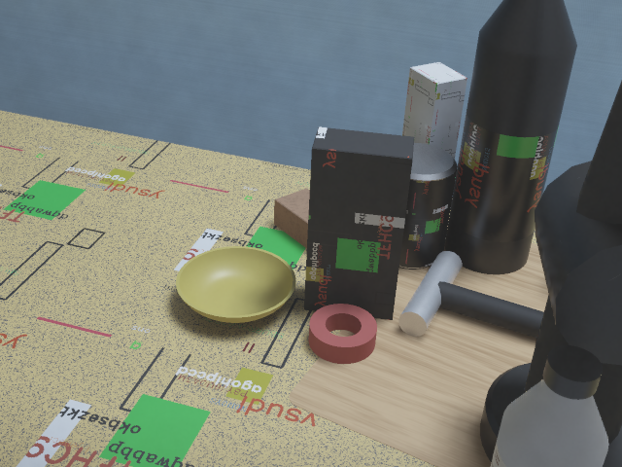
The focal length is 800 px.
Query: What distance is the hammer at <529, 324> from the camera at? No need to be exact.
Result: Approx. 0.72 metres.
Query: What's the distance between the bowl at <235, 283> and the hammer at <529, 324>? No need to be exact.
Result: Approx. 0.28 metres.
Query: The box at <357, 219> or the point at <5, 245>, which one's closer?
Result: The box at <357, 219>.
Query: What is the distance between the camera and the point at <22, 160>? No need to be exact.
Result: Approx. 0.97 metres.
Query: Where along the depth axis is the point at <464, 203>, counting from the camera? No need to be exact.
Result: Approx. 0.79 metres.
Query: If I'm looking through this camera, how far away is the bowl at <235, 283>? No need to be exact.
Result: Approx. 0.78 metres.
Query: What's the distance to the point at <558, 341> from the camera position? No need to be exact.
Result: Approx. 0.54 metres.
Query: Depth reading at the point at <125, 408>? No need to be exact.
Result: Approx. 0.64 metres.
